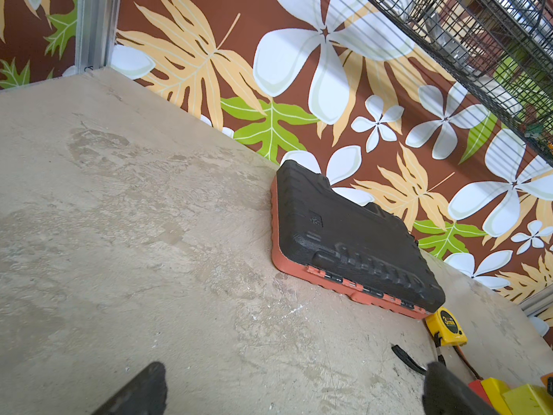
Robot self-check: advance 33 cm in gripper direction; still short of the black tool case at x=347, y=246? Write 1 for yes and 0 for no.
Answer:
0
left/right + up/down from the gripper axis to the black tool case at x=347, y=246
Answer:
6.7 cm to the right, 7.3 cm down
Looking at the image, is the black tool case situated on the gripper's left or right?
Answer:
Right
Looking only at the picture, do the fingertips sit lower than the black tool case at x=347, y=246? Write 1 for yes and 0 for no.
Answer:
1
